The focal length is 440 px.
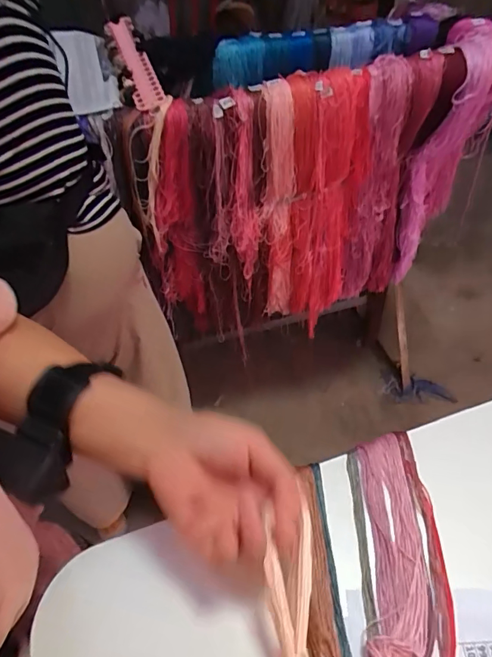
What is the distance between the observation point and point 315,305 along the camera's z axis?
3.957ft

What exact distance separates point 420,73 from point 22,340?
0.929 metres

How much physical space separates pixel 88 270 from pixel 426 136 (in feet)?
2.649

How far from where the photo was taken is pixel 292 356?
1755 mm

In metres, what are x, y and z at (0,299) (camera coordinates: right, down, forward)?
(-0.178, -0.021, 0.322)

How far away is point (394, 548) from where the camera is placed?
12.58 inches

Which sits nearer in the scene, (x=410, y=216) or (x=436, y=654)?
(x=436, y=654)

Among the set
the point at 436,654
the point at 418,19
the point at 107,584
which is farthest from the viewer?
the point at 418,19

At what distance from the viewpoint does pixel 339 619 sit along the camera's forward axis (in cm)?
29.2

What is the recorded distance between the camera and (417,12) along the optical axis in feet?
3.430

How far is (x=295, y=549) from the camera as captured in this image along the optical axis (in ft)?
0.902

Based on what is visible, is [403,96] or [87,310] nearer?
[87,310]

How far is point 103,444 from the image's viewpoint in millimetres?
298

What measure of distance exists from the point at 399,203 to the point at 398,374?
66.6cm

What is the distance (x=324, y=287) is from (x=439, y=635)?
94.8cm

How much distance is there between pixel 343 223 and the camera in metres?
1.064

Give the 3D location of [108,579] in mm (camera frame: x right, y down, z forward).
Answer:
(-101, 184, 326)

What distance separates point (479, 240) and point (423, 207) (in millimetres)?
1203

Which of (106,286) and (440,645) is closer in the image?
(440,645)

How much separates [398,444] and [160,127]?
70.8 centimetres

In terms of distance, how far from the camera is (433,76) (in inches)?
35.51

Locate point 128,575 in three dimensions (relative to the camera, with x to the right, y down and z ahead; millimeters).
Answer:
(-87, 182, 327)

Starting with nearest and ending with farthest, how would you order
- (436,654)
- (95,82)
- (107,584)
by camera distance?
(436,654) → (107,584) → (95,82)
